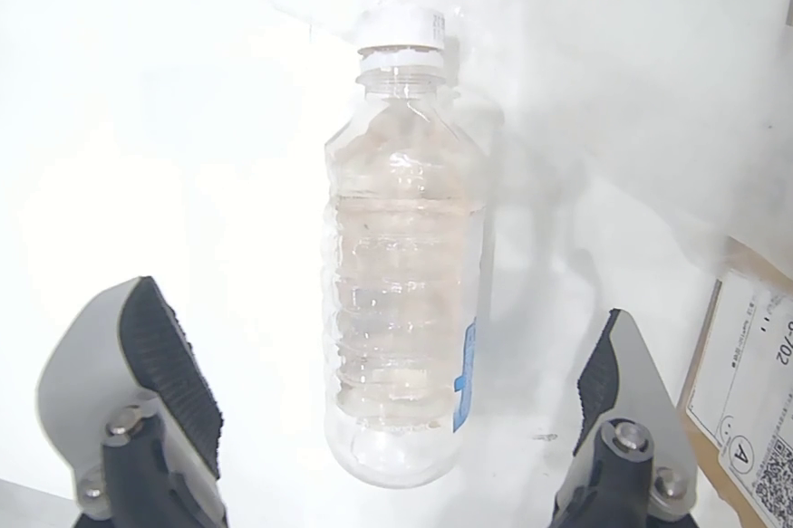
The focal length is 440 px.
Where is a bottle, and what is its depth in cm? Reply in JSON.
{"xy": [405, 214], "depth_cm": 14.2}
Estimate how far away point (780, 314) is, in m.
0.153
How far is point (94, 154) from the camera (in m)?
0.210
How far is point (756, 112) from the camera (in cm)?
16.4
